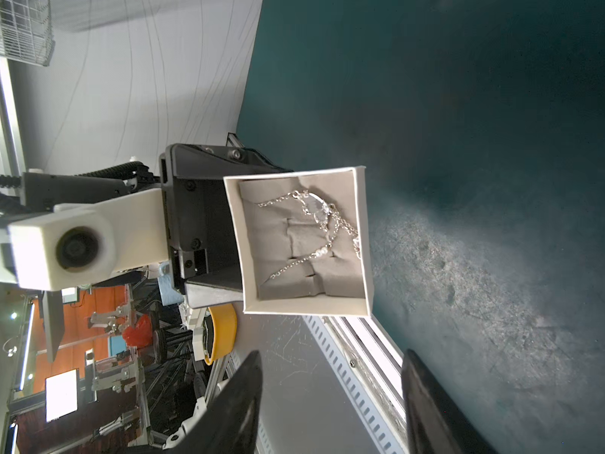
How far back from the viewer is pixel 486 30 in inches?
8.87

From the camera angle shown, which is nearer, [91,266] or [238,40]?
[91,266]

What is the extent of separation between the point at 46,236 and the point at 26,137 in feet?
1.970

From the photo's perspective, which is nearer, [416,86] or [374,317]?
[416,86]

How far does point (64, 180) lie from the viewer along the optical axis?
16.8 centimetres

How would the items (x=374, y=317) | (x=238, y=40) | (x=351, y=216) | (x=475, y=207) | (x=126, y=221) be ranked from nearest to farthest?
(x=351, y=216), (x=126, y=221), (x=475, y=207), (x=374, y=317), (x=238, y=40)

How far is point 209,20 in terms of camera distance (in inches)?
21.20

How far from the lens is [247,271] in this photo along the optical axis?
151mm

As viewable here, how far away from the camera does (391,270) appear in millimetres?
319

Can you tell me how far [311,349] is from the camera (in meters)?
0.455

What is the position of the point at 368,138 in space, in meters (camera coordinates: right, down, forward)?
(0.093, -0.113, 0.341)

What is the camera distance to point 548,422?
0.655ft

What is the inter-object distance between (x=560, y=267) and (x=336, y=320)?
28.4cm

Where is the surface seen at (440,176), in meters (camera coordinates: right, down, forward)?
(0.152, -0.051, 0.265)

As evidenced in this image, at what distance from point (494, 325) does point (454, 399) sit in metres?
0.093

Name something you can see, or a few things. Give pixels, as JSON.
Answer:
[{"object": "necklace", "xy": [321, 220]}]

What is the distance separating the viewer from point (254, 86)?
60.0 centimetres

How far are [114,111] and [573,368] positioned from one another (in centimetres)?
78.7
